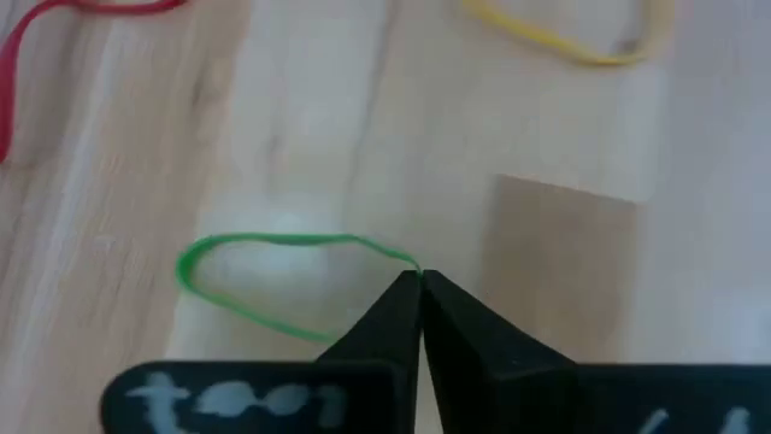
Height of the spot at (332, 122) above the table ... 0 mm
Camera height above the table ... 117 mm
